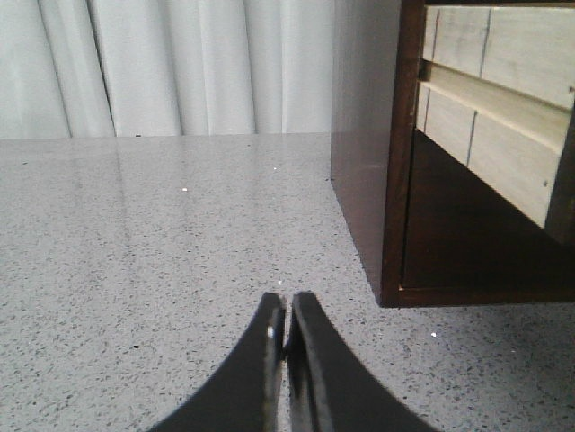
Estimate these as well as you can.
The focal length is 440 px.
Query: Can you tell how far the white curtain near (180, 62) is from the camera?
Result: 69.6 centimeters
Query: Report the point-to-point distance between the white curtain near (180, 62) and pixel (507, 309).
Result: 58.8 centimeters
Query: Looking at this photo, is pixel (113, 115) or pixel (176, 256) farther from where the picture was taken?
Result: pixel (113, 115)
